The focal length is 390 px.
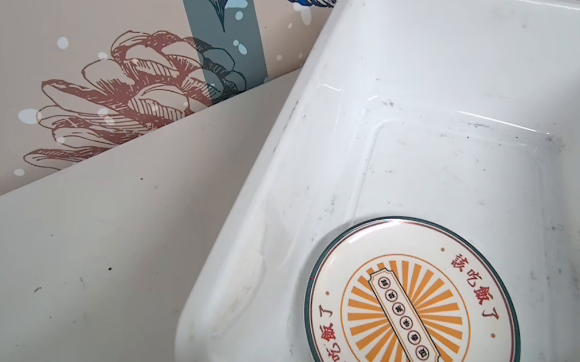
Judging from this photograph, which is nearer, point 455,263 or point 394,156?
point 455,263

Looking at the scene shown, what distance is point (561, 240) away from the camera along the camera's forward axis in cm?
37.3

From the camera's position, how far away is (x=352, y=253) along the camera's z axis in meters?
0.370

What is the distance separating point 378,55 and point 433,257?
0.780 feet

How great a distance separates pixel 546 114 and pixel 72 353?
1.776ft

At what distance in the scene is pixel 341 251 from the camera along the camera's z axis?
37.0cm

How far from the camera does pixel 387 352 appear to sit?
1.034 feet

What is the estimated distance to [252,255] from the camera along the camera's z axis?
0.256 meters

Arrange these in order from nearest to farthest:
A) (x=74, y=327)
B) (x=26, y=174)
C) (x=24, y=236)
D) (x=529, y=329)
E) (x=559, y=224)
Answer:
(x=529, y=329)
(x=74, y=327)
(x=559, y=224)
(x=24, y=236)
(x=26, y=174)

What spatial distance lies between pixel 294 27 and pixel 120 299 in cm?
38.2

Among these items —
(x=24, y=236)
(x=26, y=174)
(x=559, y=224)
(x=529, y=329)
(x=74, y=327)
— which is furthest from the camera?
(x=26, y=174)

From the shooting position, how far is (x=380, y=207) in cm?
40.9

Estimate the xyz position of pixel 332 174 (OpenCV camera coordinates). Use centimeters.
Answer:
(4.9, -0.7, 43.0)

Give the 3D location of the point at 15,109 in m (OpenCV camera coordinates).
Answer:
(-0.280, -0.069, 0.418)

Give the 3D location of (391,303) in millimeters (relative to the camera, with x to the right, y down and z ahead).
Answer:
(92, 103, 340)

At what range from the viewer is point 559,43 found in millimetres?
388

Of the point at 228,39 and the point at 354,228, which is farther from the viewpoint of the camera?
the point at 228,39

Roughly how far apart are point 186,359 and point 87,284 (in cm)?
23.6

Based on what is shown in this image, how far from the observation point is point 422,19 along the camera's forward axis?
422 mm

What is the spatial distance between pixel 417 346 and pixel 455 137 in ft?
0.823

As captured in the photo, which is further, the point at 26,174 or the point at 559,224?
the point at 26,174

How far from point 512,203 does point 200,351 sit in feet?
1.177

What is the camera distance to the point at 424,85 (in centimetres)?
47.2
